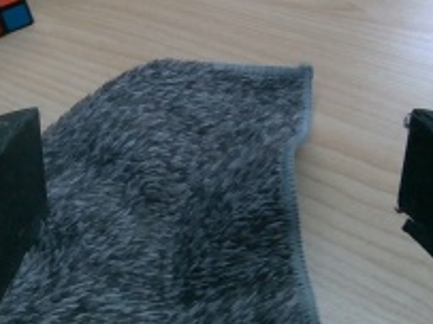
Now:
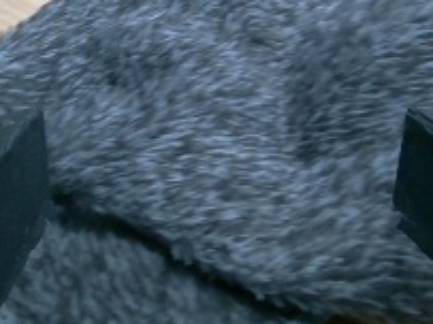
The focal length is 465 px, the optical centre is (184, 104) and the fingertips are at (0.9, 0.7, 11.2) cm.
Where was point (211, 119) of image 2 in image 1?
[105, 280]
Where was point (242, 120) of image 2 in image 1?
[130, 278]
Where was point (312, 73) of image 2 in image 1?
[193, 229]
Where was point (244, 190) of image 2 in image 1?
out of view
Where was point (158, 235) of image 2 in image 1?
out of view
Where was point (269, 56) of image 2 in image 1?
[165, 210]
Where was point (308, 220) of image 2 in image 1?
out of view
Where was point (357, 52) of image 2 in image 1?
[222, 215]
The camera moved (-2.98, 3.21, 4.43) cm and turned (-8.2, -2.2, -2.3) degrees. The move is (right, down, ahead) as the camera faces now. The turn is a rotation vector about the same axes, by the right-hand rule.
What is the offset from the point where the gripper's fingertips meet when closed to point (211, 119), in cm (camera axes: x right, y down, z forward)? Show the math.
Same point in image 1: (105, 280)
Lens distortion: small
Without the rotation = (105, 280) rotated by (8.2, 2.2, 2.3) degrees = (121, 204)
Disparity in x = 121 − 211 = -90 px
Pixels from centre = 121 − 184 = -63 px
Depth = (focal length × move right − pixels from centre × move ahead) / disparity = (465 × (-2.98) − (-63) × 4.43) / (-90) = (-1385.7 − (-279.09)) / (-90) = -1106.61 / (-90) = 12.3 cm
Right of the camera = (x − centre x) × depth / focal length = (211 − 184) × 12.3 / 465 = 0.7 cm
Down from the camera = (y − centre y) × depth / focal length = (119 − 104) × 12.3 / 465 = 0.4 cm
Offset = (right, down, depth) − fingertips = (0.7, 0.4, 12.3) − (0.9, 0.7, 11.2) = (-0.2, -0.3, 1.1) cm
Between the fingers? maybe
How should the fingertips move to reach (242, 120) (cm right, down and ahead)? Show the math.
Same point in image 1: (130, 278)
Lens distortion: small
Without the rotation = (130, 278) rotated by (8.2, 2.2, 2.3) degrees = (145, 203)
Disparity in x = 145 − 242 = -97 px
Pixels from centre = 145 − 184 = -39 px
Depth = (focal length × move right − pixels from centre × move ahead) / disparity = (465 × (-2.98) − (-39) × 4.43) / (-97) = (-1385.7 − (-172.77)) / (-97) = -1212.93 / (-97) = 12.5 cm
Right of the camera = (x − centre x) × depth / focal length = (242 − 184) × 12.5 / 465 = 1.6 cm
Down from the camera = (y − centre y) × depth / focal length = (120 − 104) × 12.5 / 465 = 0.4 cm
Offset = (right, down, depth) − fingertips = (1.6, 0.4, 12.5) − (0.9, 0.7, 11.2) = (0.7, -0.3, 1.3) cm
Between the fingers? maybe
